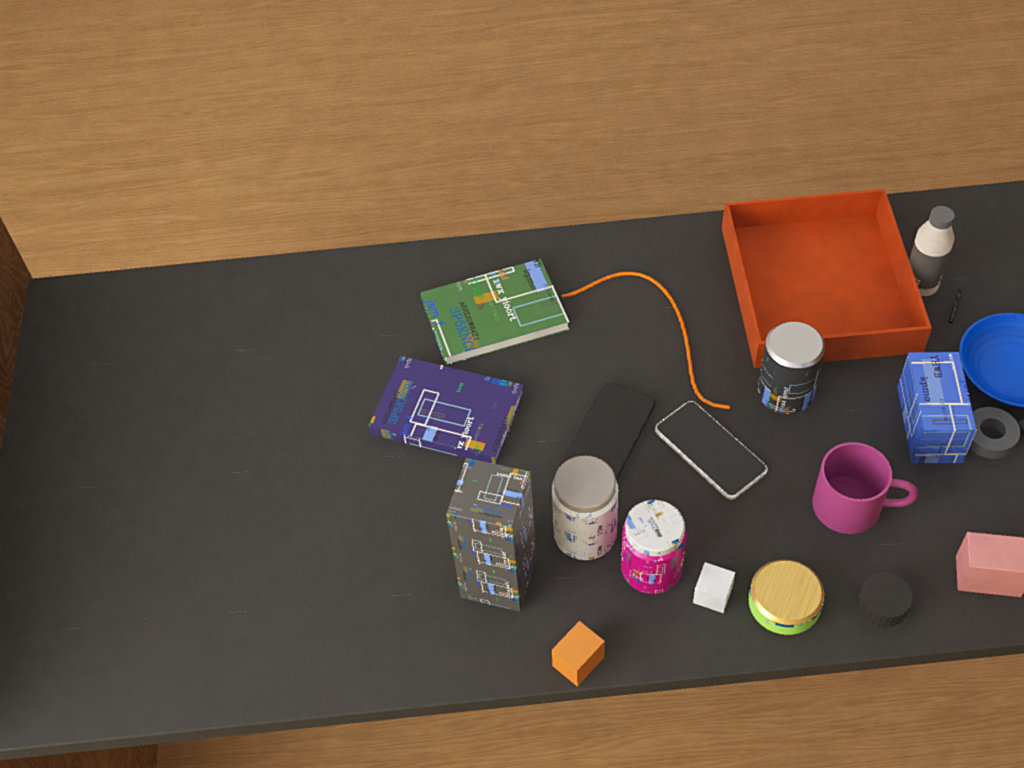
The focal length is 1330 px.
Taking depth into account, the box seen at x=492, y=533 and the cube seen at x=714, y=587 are 1.0 feet apart.
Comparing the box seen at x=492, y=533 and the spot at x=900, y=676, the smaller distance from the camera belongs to the box seen at x=492, y=533.
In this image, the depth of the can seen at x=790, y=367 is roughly 5.4 feet.
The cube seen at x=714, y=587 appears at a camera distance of 5.1 feet.
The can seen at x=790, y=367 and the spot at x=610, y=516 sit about 1.0 feet from each other.
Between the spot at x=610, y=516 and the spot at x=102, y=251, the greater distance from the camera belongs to the spot at x=102, y=251.
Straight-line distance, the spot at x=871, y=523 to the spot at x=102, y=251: 6.8 feet.
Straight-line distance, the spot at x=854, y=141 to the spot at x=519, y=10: 3.1 feet.
